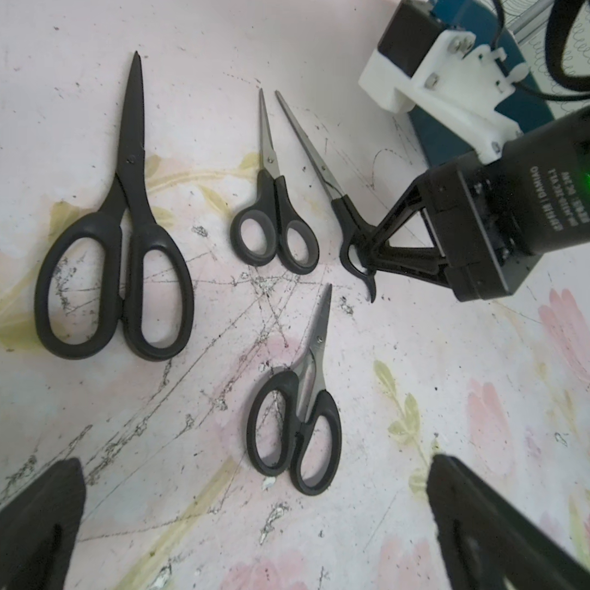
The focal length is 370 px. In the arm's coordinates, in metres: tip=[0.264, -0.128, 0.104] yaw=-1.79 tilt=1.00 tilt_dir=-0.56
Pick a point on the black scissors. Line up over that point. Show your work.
Black scissors: at (126, 197)
Spot straight below the gripper: (166, 472)
Error right in the image ≈ -0.037 m
Error up in the image ≈ 0.121 m
Image right, in the arm's axes = (cos(yaw), sin(yaw)) = (cos(-1.79), sin(-1.79)) = (-0.217, -0.976)
Image up, in the arm's axes = (-sin(yaw), cos(yaw)) = (0.976, -0.217)
Move = error right * image right + error up * image up = -0.037 * (-0.217, -0.976) + 0.121 * (0.976, -0.217) = (0.126, 0.010) m
Target = tip + move = (0.264, -0.128) + (0.126, 0.010) = (0.390, -0.118) m
Length of the move = sqrt(0.126^2 + 0.010^2) = 0.126 m
Lined up before the move (within 0.02 m)? 0.126 >= 0.02, so no
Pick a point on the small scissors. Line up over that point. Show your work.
Small scissors: at (271, 211)
Spot straight below the gripper: (166, 472)
Error right in the image ≈ 0.050 m
Error up in the image ≈ 0.140 m
Image right, in the arm's axes = (cos(yaw), sin(yaw)) = (cos(-1.79), sin(-1.79)) = (-0.217, -0.976)
Image up, in the arm's axes = (-sin(yaw), cos(yaw)) = (0.976, -0.217)
Move = error right * image right + error up * image up = 0.050 * (-0.217, -0.976) + 0.140 * (0.976, -0.217) = (0.126, -0.079) m
Target = tip + move = (0.264, -0.128) + (0.126, -0.079) = (0.390, -0.207) m
Length of the move = sqrt(0.126^2 + (-0.079)^2) = 0.149 m
Lined up before the move (within 0.02 m)? 0.149 >= 0.02, so no
